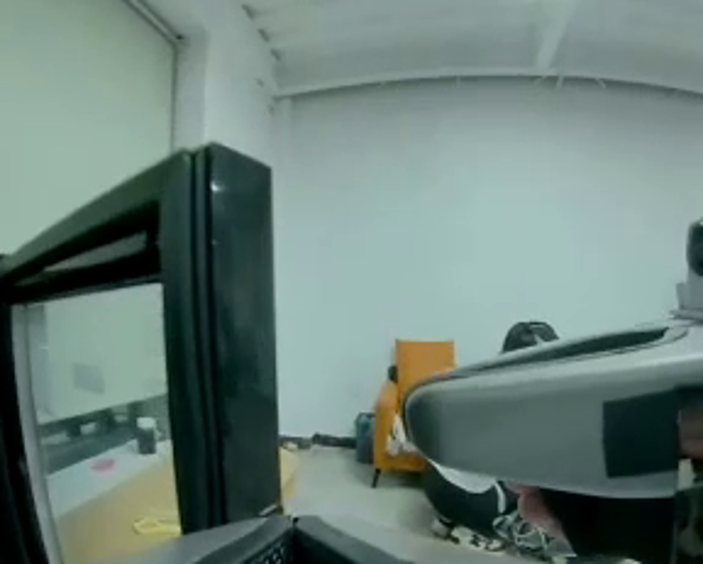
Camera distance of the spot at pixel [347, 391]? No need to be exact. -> 258 cm
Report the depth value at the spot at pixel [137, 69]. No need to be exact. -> 151 cm
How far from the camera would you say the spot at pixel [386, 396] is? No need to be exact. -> 216 cm
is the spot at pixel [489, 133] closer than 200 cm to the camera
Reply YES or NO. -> NO
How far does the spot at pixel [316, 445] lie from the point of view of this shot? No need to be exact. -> 250 cm
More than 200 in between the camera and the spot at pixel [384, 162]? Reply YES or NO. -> NO
